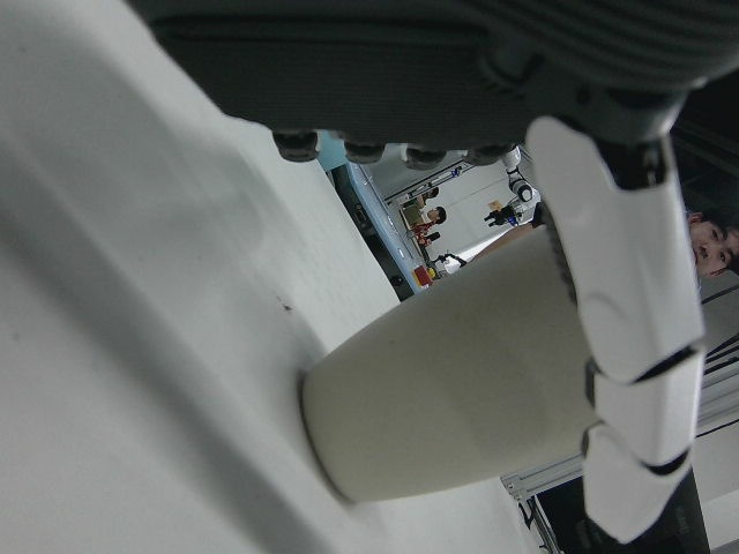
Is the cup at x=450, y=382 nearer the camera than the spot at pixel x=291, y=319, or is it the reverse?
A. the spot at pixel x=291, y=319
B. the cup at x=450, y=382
B
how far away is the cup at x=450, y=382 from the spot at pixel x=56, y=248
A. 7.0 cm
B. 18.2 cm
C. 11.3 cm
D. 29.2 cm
C
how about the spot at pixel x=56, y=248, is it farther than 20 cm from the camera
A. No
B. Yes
A
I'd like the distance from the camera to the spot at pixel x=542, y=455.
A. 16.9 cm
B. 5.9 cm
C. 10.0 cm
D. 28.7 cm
A
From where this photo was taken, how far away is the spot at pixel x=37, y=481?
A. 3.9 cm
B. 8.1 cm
B
